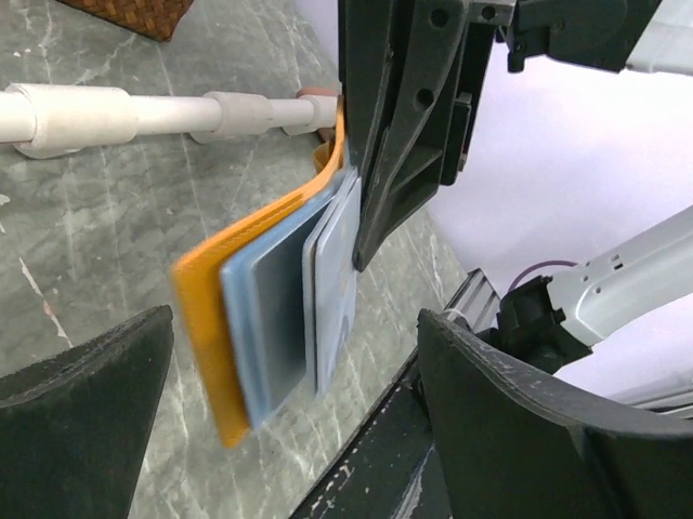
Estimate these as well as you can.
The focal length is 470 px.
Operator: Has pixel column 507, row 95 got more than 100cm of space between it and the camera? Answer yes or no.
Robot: no
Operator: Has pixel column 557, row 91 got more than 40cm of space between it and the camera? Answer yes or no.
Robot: yes
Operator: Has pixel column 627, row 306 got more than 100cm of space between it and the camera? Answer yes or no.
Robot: no
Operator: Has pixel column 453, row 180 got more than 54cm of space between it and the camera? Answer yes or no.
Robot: no
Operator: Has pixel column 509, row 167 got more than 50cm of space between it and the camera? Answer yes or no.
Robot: yes
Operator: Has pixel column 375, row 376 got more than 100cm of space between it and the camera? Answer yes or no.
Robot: no
